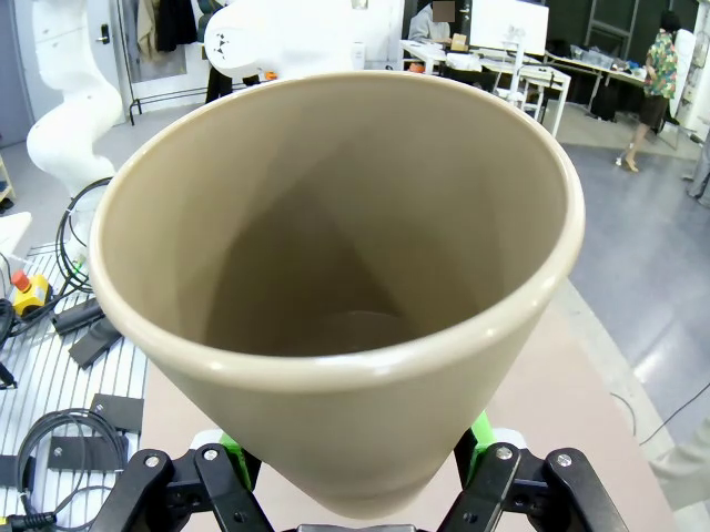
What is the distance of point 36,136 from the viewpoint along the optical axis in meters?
0.505

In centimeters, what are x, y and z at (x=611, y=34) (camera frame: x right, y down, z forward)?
(329.8, -316.6, 376.1)

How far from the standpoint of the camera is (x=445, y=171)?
10.4 centimetres

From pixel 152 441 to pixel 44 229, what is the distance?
2.638 meters

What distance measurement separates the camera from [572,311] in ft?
5.903

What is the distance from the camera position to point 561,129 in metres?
3.658

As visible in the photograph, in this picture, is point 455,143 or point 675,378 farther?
point 675,378

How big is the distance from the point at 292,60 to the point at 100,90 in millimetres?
508

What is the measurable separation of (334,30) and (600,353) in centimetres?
181.3

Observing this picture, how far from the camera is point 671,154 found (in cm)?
374.5

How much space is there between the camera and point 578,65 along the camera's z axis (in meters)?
3.590

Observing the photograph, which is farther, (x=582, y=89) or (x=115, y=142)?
(x=582, y=89)

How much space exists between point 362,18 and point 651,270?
3314mm

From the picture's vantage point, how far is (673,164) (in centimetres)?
350.8

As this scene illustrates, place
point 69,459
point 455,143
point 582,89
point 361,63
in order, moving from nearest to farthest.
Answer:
point 455,143 → point 69,459 → point 361,63 → point 582,89

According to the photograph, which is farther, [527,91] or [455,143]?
[527,91]

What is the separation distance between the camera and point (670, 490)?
580 millimetres

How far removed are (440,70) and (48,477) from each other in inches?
118.23

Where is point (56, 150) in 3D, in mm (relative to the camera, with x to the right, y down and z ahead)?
(-520, -223, 531)

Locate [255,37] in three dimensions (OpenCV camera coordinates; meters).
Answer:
(-0.103, -0.246, 0.348)

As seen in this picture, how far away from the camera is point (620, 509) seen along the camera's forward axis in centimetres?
33.7

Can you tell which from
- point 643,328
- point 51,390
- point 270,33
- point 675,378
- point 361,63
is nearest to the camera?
point 270,33

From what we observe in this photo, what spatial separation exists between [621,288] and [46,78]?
2538 millimetres
